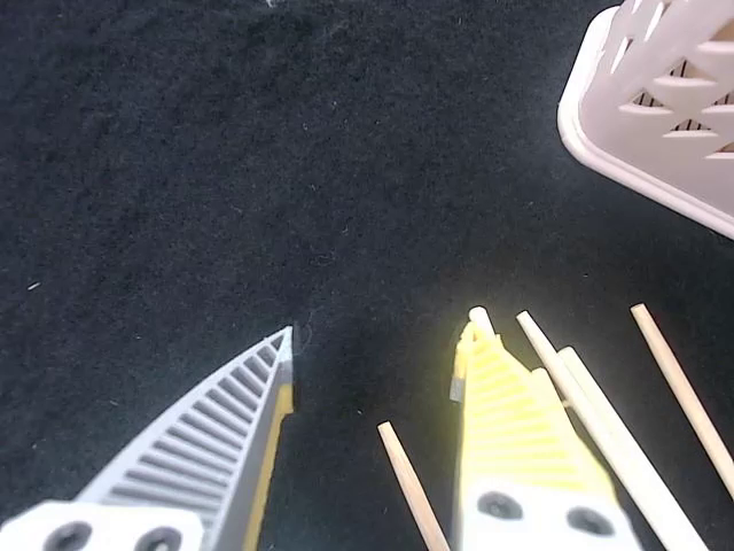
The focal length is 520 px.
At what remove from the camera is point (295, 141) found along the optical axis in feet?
0.573

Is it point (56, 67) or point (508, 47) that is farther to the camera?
point (508, 47)

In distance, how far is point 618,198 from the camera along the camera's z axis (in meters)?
0.187

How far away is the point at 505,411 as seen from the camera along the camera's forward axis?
0.101 metres

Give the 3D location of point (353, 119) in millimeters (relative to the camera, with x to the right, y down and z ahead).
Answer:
(0, -51, 180)

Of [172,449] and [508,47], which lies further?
[508,47]

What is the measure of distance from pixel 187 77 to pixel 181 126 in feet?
0.059

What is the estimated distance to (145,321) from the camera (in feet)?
0.509

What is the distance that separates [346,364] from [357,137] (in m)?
0.076

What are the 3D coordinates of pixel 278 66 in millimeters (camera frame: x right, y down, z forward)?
(-26, -70, 180)

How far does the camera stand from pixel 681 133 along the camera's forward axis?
0.161 metres

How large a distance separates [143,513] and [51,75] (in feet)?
0.502

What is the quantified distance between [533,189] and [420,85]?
2.15 inches

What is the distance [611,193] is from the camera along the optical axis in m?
0.187

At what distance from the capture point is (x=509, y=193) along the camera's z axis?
0.595 ft

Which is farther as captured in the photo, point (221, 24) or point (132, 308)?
point (221, 24)

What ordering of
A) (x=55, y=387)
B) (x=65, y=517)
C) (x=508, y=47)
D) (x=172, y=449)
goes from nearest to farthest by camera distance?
(x=65, y=517), (x=172, y=449), (x=55, y=387), (x=508, y=47)

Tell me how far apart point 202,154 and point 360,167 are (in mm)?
52

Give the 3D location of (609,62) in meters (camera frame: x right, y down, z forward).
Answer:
(0.083, -0.067, 0.171)

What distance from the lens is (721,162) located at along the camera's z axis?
0.540 feet

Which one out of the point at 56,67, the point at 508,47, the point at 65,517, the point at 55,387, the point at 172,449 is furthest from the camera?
the point at 508,47

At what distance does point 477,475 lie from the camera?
87 mm
